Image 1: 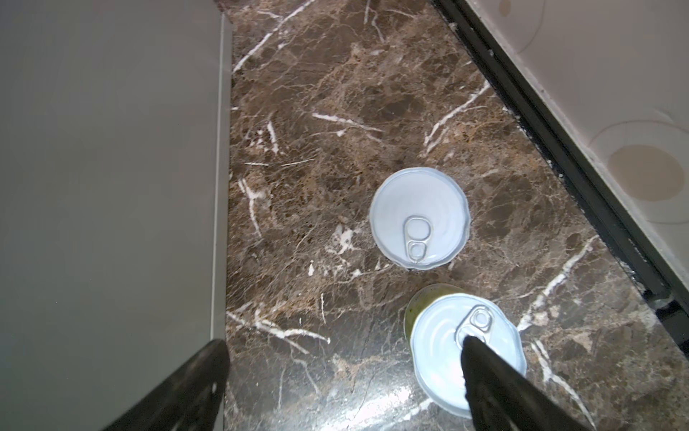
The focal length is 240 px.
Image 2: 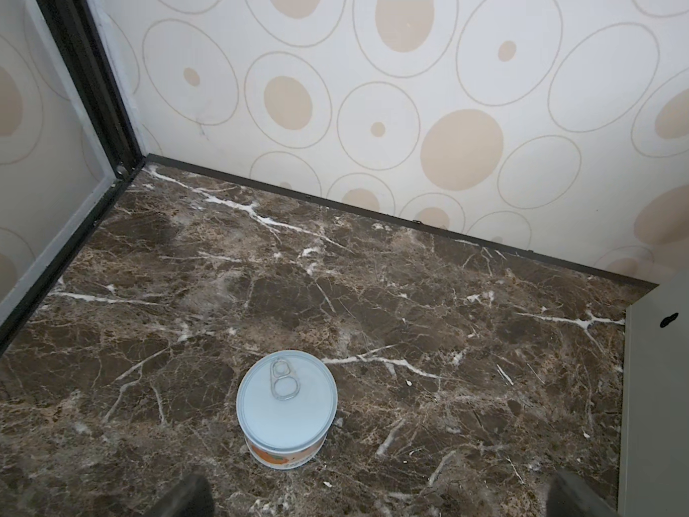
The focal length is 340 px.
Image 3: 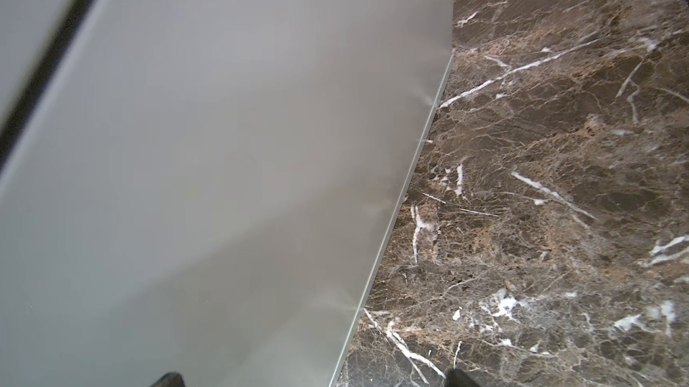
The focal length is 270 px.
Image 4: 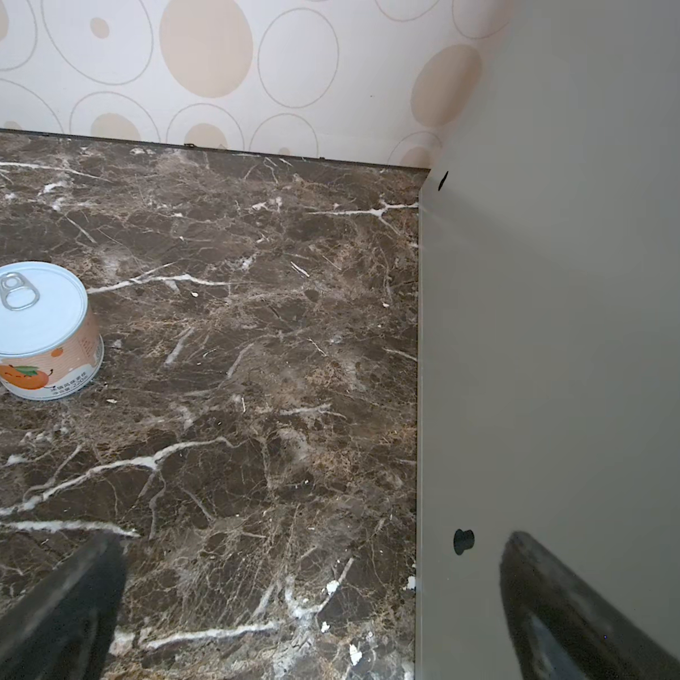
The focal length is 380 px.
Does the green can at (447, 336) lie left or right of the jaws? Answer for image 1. I'd say right.
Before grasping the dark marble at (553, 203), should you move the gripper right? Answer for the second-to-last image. Yes
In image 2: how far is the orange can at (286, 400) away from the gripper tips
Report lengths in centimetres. The gap is 18.0 centimetres.
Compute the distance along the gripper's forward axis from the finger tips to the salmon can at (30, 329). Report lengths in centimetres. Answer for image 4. Approximately 17.0 centimetres.
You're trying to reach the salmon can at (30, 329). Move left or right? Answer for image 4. Left, judging by the image.
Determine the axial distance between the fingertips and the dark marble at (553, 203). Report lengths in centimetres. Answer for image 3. Approx. 20.7 centimetres.
